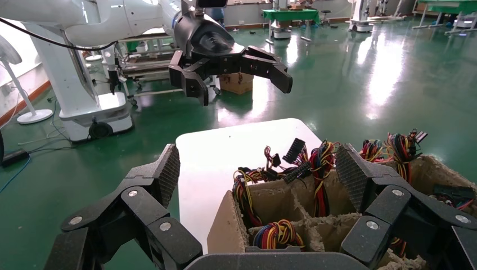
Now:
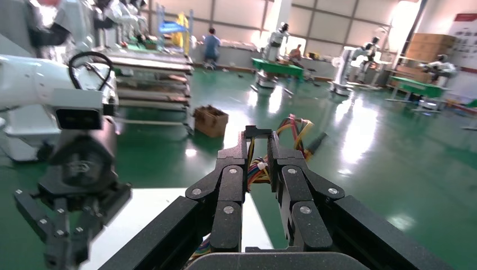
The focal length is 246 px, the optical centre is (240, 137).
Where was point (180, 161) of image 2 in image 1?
[217, 120]
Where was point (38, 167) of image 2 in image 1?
[93, 144]
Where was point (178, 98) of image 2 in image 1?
hidden
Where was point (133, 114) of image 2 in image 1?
[159, 86]
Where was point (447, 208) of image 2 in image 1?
out of view
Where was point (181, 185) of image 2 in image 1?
hidden
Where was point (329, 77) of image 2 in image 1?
[346, 16]
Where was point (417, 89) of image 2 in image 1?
[449, 7]
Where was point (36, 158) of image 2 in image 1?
[89, 136]
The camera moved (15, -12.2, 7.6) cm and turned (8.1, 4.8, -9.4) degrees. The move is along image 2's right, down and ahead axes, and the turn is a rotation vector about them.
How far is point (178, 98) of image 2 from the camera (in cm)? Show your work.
In image 1: hidden, so can't triangulate
Estimated depth ≈ 338.4 cm
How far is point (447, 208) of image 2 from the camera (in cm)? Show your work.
In image 1: out of view, so can't triangulate
Estimated depth ≈ 263.2 cm
